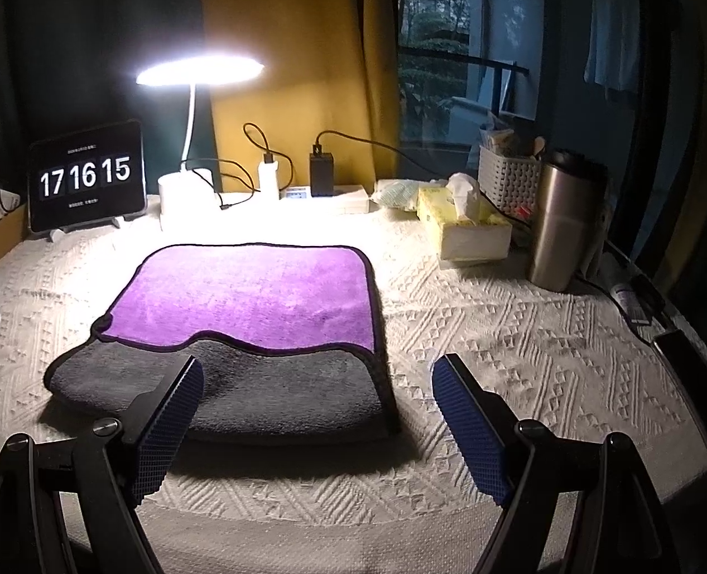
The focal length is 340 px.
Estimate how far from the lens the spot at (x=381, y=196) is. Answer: 19.9 inches or so.
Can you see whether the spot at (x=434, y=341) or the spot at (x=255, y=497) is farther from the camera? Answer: Looks like the spot at (x=434, y=341).
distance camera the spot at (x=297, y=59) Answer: 17.2 inches or so.
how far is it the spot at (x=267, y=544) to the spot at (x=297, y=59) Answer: Best guess: 22.7 inches.
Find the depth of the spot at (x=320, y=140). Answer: Maybe 21.1 inches.
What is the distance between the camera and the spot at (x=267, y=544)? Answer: Roughly 6.4 inches from the viewpoint.
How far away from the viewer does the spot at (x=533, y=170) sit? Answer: Around 19.2 inches.
